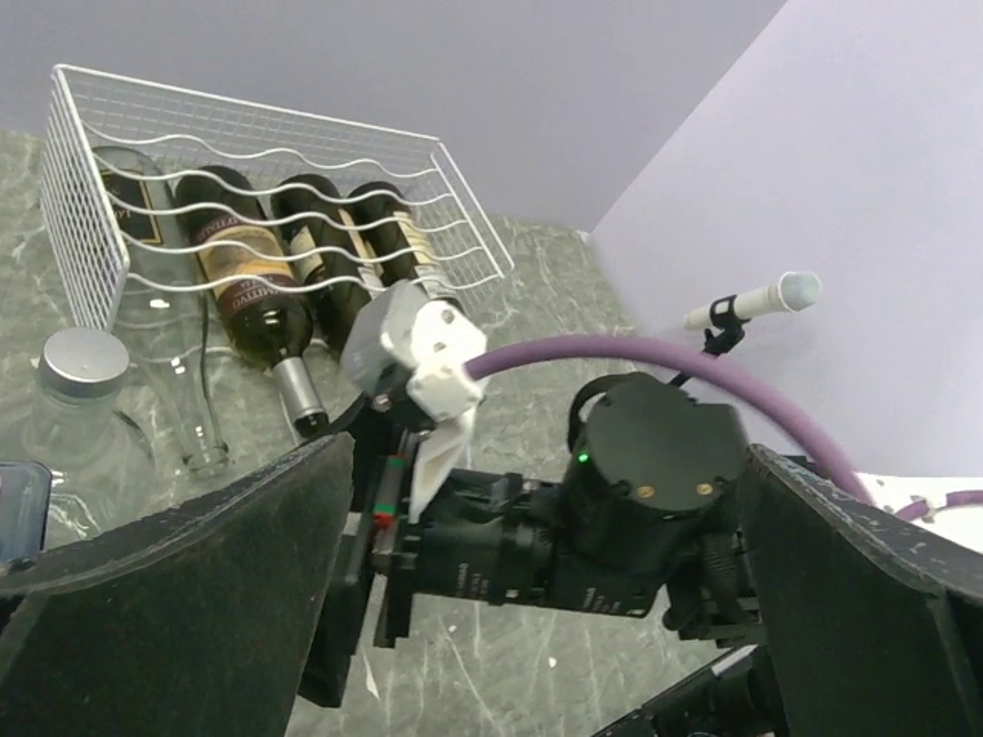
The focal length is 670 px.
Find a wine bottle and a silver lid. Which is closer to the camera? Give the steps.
Wine bottle: pixel (263, 313), depth ~ 58.7 cm
Silver lid: pixel (86, 356), depth ~ 30.0 cm
Compare the depths: 30.0 < 58.7
Closer to the camera: silver lid
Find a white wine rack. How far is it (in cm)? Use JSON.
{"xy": [195, 129], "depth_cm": 61.7}
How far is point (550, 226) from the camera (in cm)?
112.9
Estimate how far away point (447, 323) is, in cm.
24.3
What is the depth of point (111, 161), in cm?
55.6
